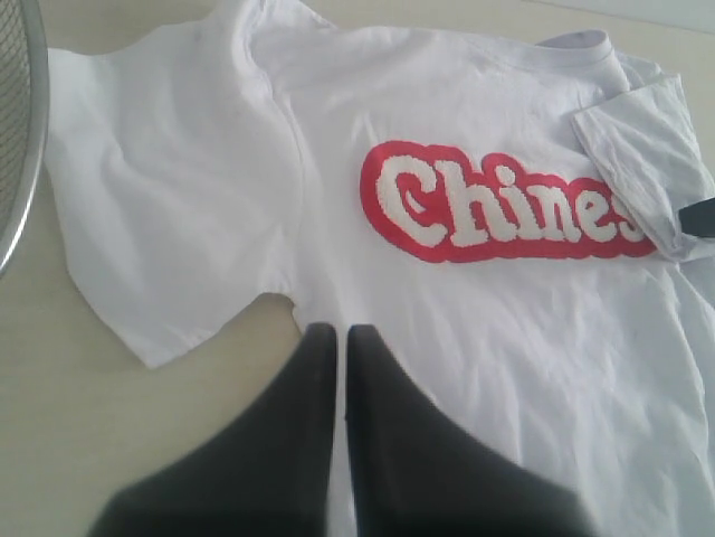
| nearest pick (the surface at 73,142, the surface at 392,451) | surface at 392,451 |
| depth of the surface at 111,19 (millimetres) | 332 |
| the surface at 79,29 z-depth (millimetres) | 321 |
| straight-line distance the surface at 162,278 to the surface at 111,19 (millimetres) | 169 |
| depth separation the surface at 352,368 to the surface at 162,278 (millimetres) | 181 |
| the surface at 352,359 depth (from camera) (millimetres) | 96 |
